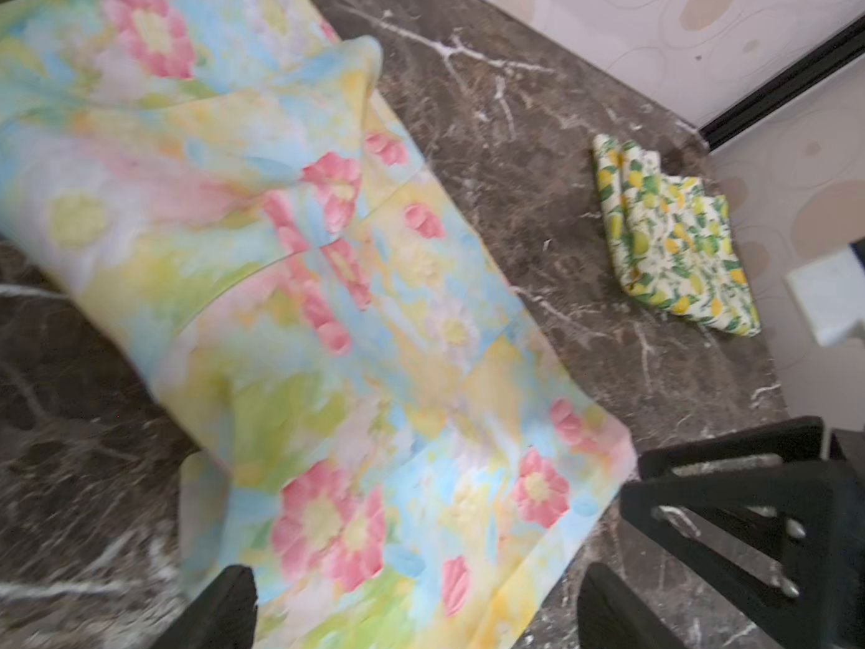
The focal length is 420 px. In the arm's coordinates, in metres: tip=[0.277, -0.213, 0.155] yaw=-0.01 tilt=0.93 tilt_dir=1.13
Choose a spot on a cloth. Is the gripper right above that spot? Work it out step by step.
Cloth: pixel (163, 128)
Where the gripper would land: (300, 563)
Offset right in the picture: about -0.079 m
Offset up in the picture: about 0.182 m
Picture right, in the arm's axes = (cos(yaw), sin(yaw)) = (cos(-0.01), sin(-0.01)) = (1.000, -0.010)
Picture up, in the arm's axes = (-sin(yaw), cos(yaw)) = (0.010, 1.000)
Move = offset right * picture right + offset up * picture up = -0.079 * (1.000, -0.010) + 0.182 * (0.010, 1.000) = (-0.077, 0.183) m
New position = tip + move = (0.277, -0.213) + (-0.077, 0.183) = (0.200, -0.030) m
Length of the move = sqrt((-0.077)^2 + 0.183^2) = 0.199 m
Lined up (within 0.02 m)? 0.199 >= 0.02, so no
